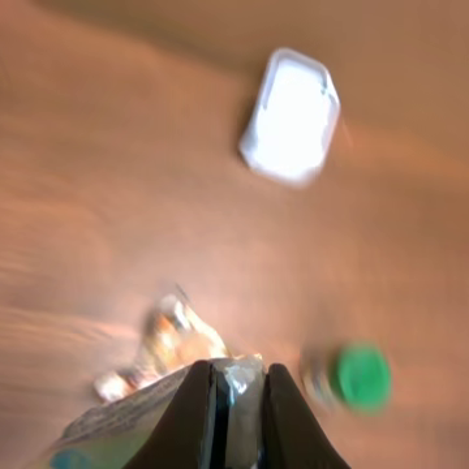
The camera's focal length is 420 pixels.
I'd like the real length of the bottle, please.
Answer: 10.6cm
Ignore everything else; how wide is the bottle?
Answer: 6.3cm
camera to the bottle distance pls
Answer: 44.8cm
